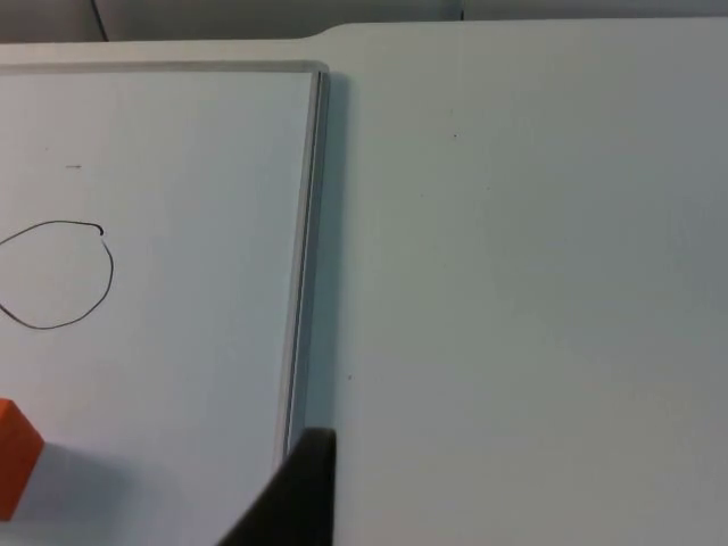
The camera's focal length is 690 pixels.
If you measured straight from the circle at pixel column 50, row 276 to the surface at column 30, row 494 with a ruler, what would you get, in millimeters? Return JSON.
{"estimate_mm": 165}
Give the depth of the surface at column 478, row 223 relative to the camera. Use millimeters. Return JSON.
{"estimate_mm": 527}
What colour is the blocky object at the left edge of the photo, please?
Orange-red
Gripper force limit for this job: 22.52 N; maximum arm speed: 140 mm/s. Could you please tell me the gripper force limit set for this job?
The gripper force limit is 22.52 N.
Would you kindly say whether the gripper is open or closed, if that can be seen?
It can't be told from this photo
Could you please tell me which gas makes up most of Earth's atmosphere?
Nitrogen
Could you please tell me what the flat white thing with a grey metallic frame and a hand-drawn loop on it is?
A whiteboard
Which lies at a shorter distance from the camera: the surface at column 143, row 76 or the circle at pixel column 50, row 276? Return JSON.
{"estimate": "circle at pixel column 50, row 276"}
